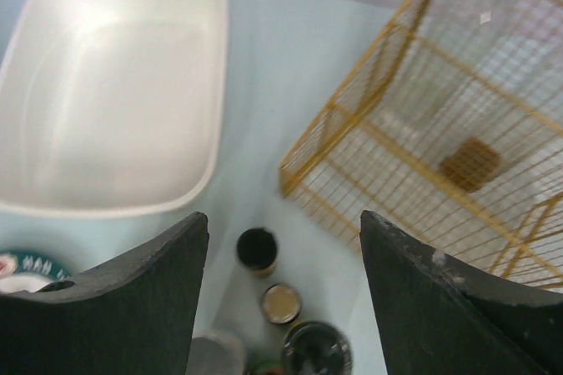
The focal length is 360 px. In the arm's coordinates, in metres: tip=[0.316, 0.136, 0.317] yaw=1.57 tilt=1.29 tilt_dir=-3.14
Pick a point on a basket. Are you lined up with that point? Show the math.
Basket: pixel (525, 218)
Going straight down, the gripper lands at: (288, 289)
Error right in the picture ~ 0.303 m
Error up in the picture ~ 0.085 m
Picture right, in the arm's axes = (cos(yaw), sin(yaw)) = (cos(1.57), sin(1.57)) = (0.001, 1.000)
Picture up, in the arm's axes = (-sin(yaw), cos(yaw)) = (-1.000, 0.001)
Move = error right * picture right + error up * picture up = 0.303 * (0.001, 1.000) + 0.085 * (-1.000, 0.001) = (-0.085, 0.303) m
New position = tip + move = (0.316, 0.136) + (-0.085, 0.303) = (0.231, 0.439) m
Distance to move = sqrt((-0.085)**2 + 0.303**2) = 0.315 m
Lined up (within 0.02 m)? 0.315 >= 0.02, so no
